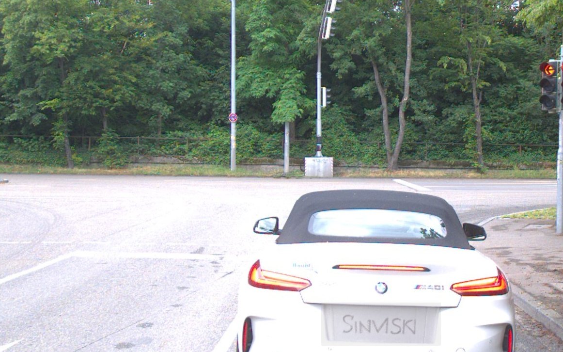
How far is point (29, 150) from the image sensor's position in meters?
41.8

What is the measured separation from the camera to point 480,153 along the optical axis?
3910cm

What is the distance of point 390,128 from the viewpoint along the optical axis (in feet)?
134

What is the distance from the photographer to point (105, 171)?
4008 centimetres

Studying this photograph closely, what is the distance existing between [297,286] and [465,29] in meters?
36.1

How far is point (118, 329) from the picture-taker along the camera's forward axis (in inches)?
284

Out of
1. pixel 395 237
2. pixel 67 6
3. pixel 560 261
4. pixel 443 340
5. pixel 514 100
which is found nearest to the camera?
pixel 443 340

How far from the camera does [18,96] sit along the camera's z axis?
40527 mm

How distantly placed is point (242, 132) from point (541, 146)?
15919mm

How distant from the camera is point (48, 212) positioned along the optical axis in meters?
19.6

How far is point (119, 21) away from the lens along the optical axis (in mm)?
42260

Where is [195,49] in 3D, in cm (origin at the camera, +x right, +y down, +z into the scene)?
(-517, -728, 4785)

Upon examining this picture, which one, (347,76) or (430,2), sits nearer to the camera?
(430,2)

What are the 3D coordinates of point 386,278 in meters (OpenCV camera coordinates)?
(0.63, 0.58, 4.63)

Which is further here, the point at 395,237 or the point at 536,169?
the point at 536,169

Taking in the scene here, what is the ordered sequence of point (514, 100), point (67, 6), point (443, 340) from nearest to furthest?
point (443, 340) → point (67, 6) → point (514, 100)

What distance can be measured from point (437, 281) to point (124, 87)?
38.3m

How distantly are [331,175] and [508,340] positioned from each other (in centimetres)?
3440

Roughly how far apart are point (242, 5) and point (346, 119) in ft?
26.3

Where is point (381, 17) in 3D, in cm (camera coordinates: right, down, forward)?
(496, -750, 3849)

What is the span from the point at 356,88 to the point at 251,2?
6928mm

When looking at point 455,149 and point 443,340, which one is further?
point 455,149

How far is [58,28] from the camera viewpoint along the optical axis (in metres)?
36.7
